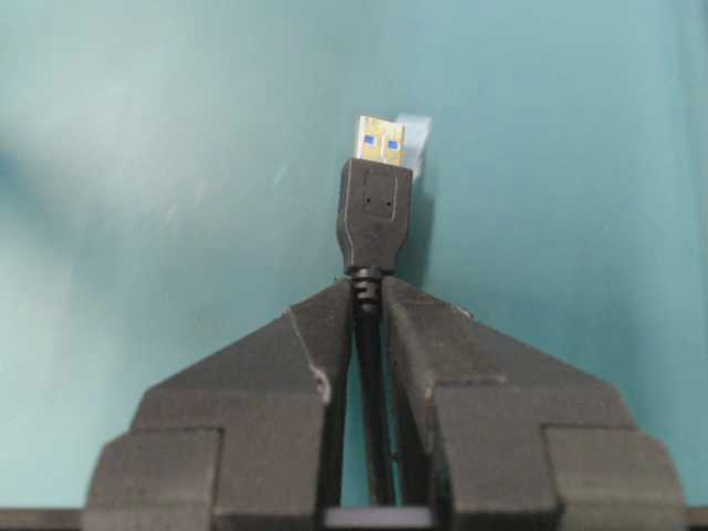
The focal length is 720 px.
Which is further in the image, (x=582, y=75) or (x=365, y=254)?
(x=582, y=75)

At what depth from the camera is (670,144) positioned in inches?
7.28

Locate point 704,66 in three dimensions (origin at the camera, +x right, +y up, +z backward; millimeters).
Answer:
(95, 56, -191)

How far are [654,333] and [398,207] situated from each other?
0.219ft

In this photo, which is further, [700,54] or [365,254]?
[700,54]

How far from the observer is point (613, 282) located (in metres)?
0.173

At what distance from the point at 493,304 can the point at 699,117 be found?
0.076 metres

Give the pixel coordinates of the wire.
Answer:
(374, 333)

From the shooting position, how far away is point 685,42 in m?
0.194

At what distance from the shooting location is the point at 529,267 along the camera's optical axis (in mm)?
174

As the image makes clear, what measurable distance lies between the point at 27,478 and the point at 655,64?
7.45 inches

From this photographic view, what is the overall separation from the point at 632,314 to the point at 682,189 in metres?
0.037

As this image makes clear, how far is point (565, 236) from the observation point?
176 mm

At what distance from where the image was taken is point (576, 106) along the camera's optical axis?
0.189 metres

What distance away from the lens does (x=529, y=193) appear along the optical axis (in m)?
0.181

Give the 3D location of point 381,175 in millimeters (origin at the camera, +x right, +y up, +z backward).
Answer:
(7, 23, -163)

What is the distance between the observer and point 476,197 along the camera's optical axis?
0.181 meters
